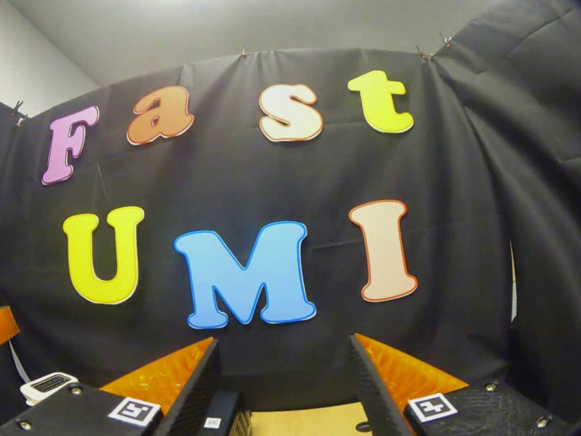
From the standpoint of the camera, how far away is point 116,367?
1.871 feet

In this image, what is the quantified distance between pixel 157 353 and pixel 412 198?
2.794ft

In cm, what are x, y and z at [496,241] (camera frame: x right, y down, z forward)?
(56.1, 6.5, 57.2)

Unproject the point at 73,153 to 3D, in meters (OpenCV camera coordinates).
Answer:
(-0.720, -0.256, 0.660)

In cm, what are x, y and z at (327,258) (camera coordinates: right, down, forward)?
(9.1, 11.3, 64.9)

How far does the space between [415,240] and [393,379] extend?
0.634m

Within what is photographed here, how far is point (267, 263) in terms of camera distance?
0.642m

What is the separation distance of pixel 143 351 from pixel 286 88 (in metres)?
0.971

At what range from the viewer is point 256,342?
611mm

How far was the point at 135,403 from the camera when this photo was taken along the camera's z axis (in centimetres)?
6.0

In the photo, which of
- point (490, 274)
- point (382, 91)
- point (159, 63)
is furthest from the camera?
point (159, 63)

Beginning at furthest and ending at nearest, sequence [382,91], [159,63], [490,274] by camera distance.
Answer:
[159,63]
[382,91]
[490,274]

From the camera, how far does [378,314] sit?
626mm

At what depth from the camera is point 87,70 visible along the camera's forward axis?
4.827 feet

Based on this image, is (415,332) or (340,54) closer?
(415,332)

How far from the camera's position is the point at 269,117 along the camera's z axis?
2.316 feet

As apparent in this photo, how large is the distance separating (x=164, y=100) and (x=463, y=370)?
50.87 inches

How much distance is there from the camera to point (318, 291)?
636 millimetres

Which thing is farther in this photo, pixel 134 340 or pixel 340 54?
pixel 340 54

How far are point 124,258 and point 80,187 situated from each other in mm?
317

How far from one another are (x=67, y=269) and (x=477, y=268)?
1.202 meters

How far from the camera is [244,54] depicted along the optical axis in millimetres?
781

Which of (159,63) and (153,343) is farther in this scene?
(159,63)
